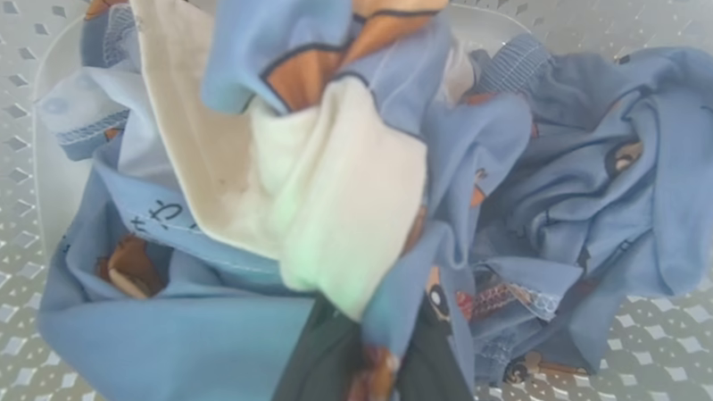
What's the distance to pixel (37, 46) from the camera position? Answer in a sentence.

The scene depth at pixel (37, 46) is 6.0 inches.

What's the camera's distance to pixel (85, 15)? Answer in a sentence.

Seen from the camera, pixel (85, 15) lies at a depth of 6.1 inches.

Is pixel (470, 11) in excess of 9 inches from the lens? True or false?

False.

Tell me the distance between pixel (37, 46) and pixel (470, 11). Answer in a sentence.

The 3D distance between pixel (37, 46) and pixel (470, 11) comes to 6.4 inches.

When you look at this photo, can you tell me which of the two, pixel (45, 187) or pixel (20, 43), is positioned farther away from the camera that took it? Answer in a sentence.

Of the pair pixel (45, 187) and pixel (20, 43), the one farther out is pixel (45, 187).

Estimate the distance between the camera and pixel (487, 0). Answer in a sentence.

Pixel (487, 0) appears at a camera distance of 6.8 inches.

